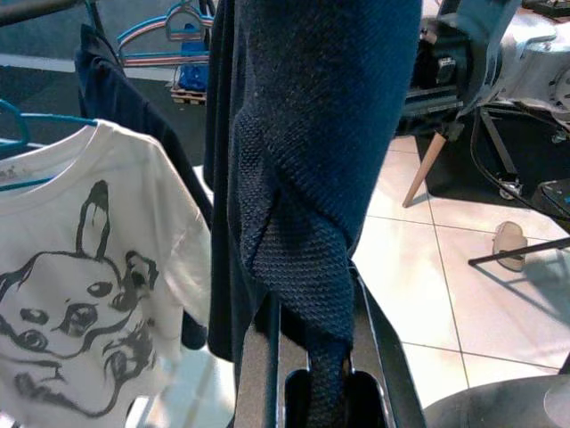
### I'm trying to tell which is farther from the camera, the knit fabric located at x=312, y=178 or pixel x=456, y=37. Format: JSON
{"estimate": "pixel x=456, y=37"}

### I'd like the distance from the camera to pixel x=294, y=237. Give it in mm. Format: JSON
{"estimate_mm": 71}

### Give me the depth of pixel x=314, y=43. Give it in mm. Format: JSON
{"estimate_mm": 67}

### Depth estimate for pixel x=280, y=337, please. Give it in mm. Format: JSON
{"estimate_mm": 70}

